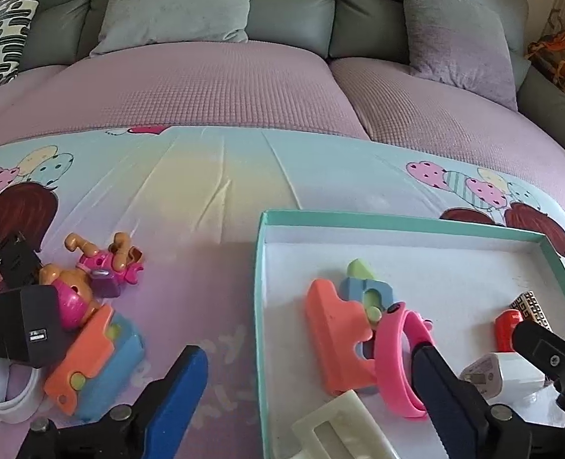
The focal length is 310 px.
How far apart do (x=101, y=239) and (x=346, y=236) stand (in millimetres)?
189

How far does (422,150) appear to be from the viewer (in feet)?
1.424

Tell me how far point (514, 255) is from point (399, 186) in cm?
14.2

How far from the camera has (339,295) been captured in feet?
0.617

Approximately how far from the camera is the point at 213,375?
0.159m

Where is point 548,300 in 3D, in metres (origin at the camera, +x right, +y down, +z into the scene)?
(0.260, 0.061, 0.214)

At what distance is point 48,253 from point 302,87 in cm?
43.8

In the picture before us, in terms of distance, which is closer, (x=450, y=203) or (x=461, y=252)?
(x=461, y=252)

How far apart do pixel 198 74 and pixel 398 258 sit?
1.450 ft

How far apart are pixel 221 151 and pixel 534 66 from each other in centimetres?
138.8

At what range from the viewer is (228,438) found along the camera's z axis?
0.443 ft

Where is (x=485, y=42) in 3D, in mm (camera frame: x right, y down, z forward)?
(572, -581, 643)

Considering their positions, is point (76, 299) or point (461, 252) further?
point (461, 252)

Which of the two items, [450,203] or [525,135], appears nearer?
[450,203]

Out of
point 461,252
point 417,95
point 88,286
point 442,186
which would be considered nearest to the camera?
point 88,286

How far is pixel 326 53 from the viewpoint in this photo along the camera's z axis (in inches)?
31.98

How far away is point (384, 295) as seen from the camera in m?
0.181

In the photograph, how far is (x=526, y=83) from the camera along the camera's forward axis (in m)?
0.796

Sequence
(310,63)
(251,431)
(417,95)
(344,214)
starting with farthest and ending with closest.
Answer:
1. (310,63)
2. (417,95)
3. (344,214)
4. (251,431)

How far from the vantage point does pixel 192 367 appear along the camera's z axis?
0.299 ft

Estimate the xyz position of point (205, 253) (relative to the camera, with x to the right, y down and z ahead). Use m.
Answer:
(-0.055, 0.016, 0.215)

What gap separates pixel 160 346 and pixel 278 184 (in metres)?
0.166

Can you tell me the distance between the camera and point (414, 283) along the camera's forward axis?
0.212 meters
